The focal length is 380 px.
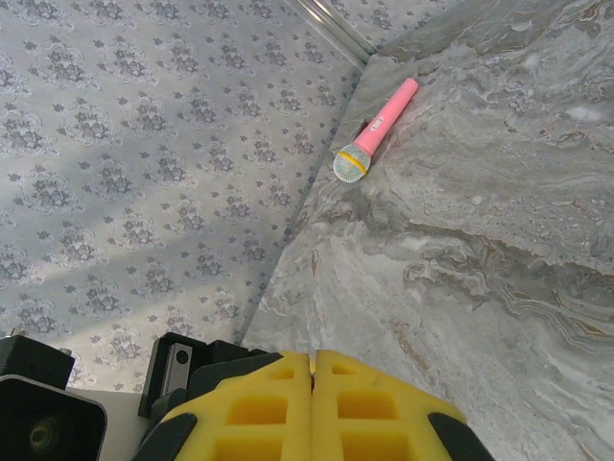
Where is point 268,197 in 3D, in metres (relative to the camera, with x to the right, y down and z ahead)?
(-0.076, -0.064, 0.712)

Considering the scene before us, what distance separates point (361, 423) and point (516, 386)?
0.894ft

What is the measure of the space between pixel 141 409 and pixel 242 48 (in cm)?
66.1

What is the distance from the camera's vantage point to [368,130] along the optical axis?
0.552 meters

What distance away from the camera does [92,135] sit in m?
0.563

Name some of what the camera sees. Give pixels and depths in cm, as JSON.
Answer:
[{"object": "microphone", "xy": [374, 130], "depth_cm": 54.9}]

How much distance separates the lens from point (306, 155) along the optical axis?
75.1cm

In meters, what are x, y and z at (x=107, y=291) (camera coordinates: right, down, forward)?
(-0.313, 0.094, 0.581)

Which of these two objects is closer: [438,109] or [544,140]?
[544,140]

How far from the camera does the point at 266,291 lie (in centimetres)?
65.3

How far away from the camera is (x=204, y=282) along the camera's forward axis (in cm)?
65.7

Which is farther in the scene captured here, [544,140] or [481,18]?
[481,18]

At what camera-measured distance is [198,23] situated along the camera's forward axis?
633mm

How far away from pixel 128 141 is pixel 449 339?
1.764ft

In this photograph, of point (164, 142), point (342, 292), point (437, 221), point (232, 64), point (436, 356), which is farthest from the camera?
point (232, 64)

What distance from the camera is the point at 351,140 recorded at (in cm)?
65.7

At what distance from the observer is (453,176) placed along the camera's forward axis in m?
0.424

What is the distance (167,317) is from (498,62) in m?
0.609
